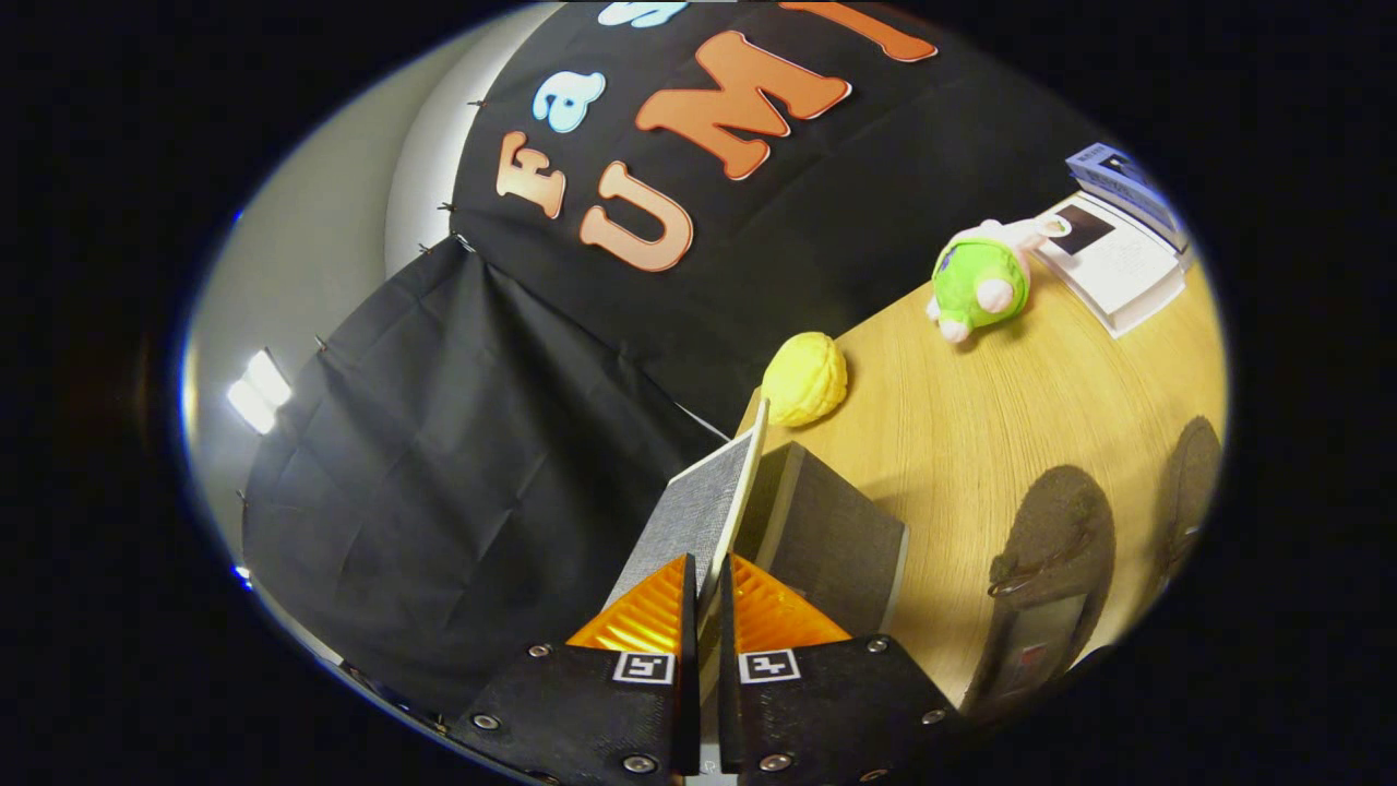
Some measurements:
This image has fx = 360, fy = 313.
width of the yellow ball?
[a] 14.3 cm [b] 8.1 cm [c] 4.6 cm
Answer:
a
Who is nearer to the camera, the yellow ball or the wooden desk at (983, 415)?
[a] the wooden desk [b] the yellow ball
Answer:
a
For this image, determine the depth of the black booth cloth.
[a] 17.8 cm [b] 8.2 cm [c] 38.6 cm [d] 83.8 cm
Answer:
d
